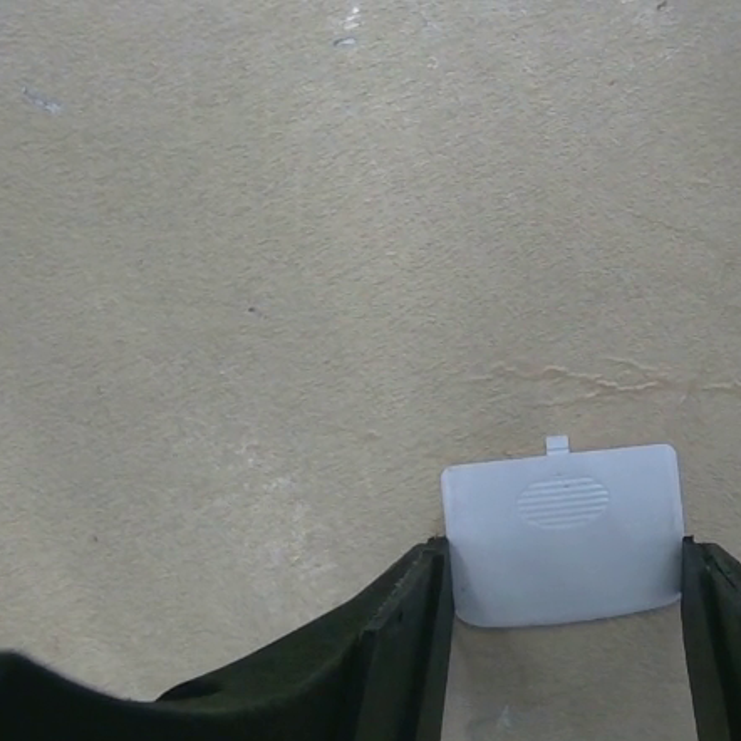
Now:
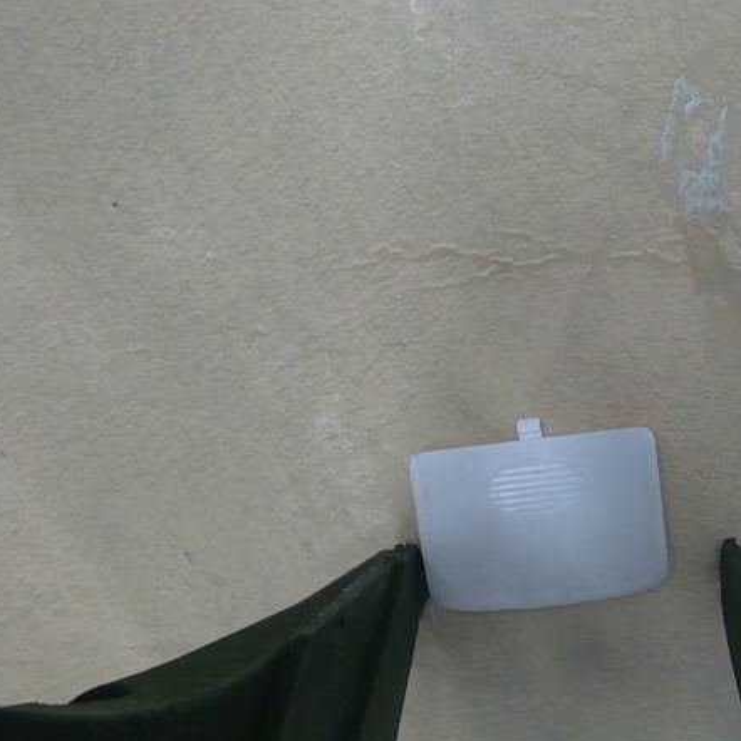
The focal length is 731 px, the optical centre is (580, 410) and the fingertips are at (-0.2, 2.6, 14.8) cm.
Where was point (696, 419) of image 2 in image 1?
out of view
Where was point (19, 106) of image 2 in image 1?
[176, 216]
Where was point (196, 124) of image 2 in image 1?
[340, 244]
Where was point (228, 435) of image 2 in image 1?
[328, 531]
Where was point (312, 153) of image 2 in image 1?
[444, 277]
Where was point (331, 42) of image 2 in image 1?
[473, 184]
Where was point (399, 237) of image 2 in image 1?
[516, 357]
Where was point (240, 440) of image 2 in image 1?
[339, 537]
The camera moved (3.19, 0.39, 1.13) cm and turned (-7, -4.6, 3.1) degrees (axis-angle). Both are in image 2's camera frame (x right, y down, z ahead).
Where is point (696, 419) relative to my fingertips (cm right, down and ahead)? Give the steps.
Match in image 1: out of view, so can't triangulate
Depth by eye: about 14.7 cm
Right of the camera = (x - centre x) * depth / focal length = (696 - 580) * 14.7 / 731 = 2.3 cm
Down from the camera = (y - centre y) * depth / focal length = (419 - 410) * 14.7 / 731 = 0.2 cm
From the fingertips = (right, down, depth) - fingertips = (2.3, 0.2, 14.7) - (-0.2, 2.6, 14.8) = (2.5, -2.4, -0.1) cm
Between the fingers? no
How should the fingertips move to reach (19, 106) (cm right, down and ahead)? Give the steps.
Match in image 1: (176, 216)
Lens distortion: small
Corrected for the turn = (176, 216) rotated by (7, 4.6, -3.1) degrees = (224, 148)
Disparity in x = 224 - 19 = 205 px
Pixels from centre = 224 - 580 = -356 px
Depth = (focal length * move right - pixels from centre * move ahead) / disparity = (731 * 3.19 - (-356) * 1.13) / 205 = (2331.89 - (-402.28)) / 205 = 2734.17 / 205 = 13.3 cm
Right of the camera: about -10.4 cm
Down from the camera: about -5.6 cm
From the fingertips = (right, down, depth) - fingertips = (-10.4, -5.6, 13.3) - (-0.2, 2.6, 14.8) = (-10.2, -8.2, -1.5) cm
Between the fingers? no
